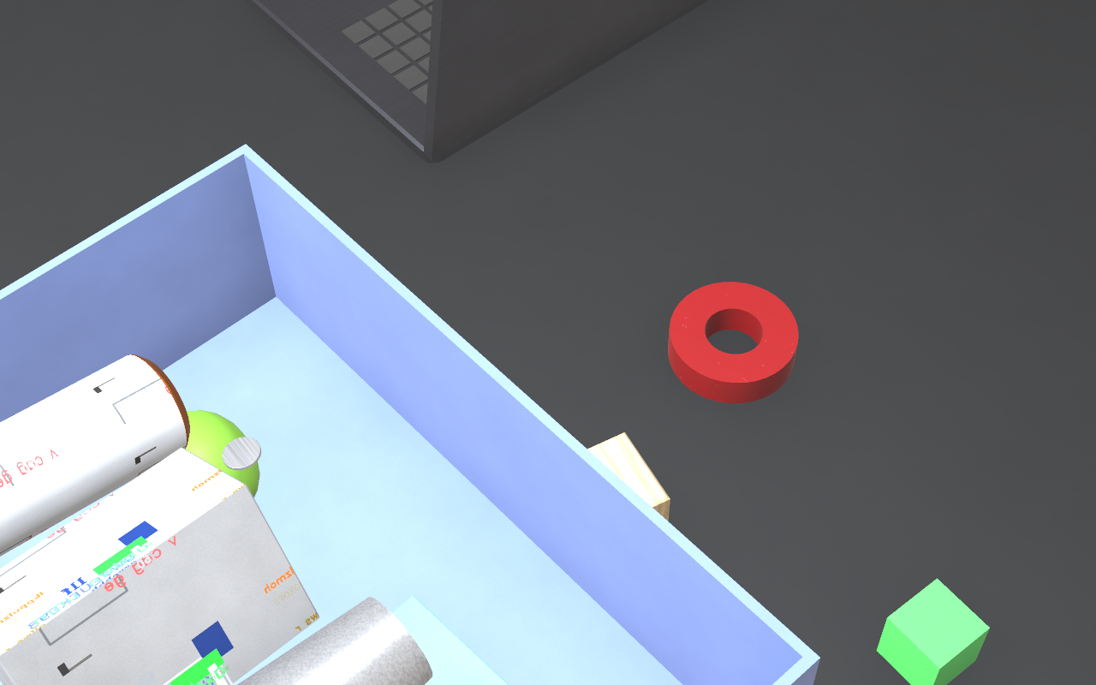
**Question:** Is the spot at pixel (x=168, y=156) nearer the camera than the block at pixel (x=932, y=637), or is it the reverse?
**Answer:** The block at pixel (x=932, y=637)

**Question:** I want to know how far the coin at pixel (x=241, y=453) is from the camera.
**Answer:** 0.791 metres

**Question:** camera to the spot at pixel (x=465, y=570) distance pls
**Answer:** 0.817 metres

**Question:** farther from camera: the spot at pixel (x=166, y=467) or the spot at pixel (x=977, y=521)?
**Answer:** The spot at pixel (x=977, y=521)

